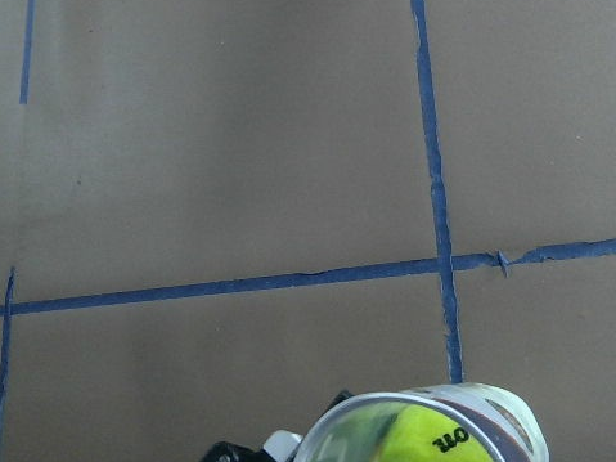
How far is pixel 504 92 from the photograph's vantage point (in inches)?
16.30

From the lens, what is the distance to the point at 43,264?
1.787 feet

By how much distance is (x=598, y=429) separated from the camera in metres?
0.350

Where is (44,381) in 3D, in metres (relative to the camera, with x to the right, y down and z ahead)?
(-0.229, 0.131, 0.517)

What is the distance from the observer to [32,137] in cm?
58.4

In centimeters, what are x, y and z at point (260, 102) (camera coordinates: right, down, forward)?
(-3.9, -10.6, 49.0)

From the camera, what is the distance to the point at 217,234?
48.0cm

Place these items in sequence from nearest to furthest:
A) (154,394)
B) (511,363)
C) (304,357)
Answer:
(511,363), (304,357), (154,394)

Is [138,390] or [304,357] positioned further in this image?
[138,390]

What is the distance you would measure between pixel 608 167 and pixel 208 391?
32.2 cm

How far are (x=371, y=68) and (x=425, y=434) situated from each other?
0.988ft

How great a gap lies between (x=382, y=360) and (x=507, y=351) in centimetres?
8.2

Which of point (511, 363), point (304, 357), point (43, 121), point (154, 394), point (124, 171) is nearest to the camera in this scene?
point (511, 363)

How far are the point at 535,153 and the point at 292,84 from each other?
197 millimetres

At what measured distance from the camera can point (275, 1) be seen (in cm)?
50.5

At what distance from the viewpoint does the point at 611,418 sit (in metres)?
0.349

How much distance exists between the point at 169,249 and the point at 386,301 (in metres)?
0.191

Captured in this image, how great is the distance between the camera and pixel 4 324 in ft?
1.797

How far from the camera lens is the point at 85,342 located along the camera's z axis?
50.8cm

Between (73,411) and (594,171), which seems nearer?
(594,171)

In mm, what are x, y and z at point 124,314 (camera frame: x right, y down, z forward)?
(-154, 70, 499)

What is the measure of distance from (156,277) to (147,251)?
2.5 centimetres

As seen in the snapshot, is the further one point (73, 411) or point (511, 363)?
point (73, 411)
